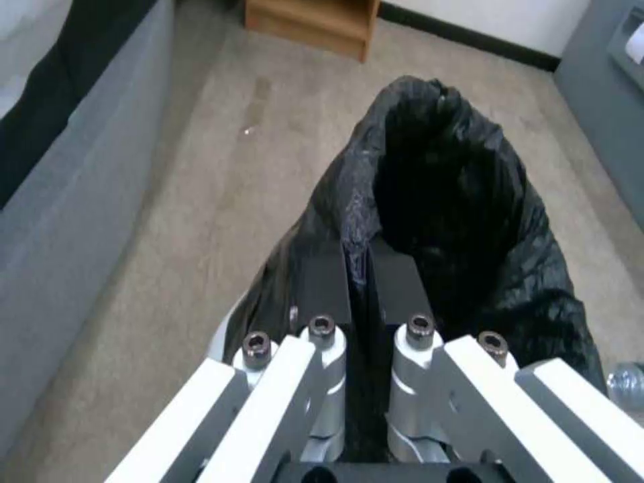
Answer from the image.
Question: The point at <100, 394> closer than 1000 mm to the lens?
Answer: Yes

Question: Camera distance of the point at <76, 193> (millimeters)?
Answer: 408 mm

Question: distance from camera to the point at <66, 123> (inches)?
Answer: 16.6 in

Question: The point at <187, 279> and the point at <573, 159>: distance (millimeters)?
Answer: 1166 mm

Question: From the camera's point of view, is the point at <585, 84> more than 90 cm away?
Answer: Yes

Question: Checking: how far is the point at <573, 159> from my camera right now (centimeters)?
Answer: 104.8 cm

